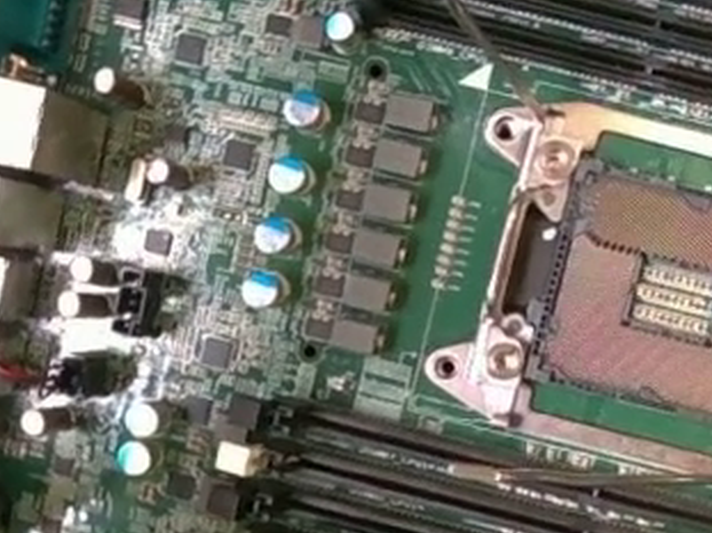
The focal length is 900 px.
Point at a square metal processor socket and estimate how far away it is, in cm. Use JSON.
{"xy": [681, 296], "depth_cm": 20.7}
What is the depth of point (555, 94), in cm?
20.6
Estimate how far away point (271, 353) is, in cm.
21.3
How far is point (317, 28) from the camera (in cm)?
20.4
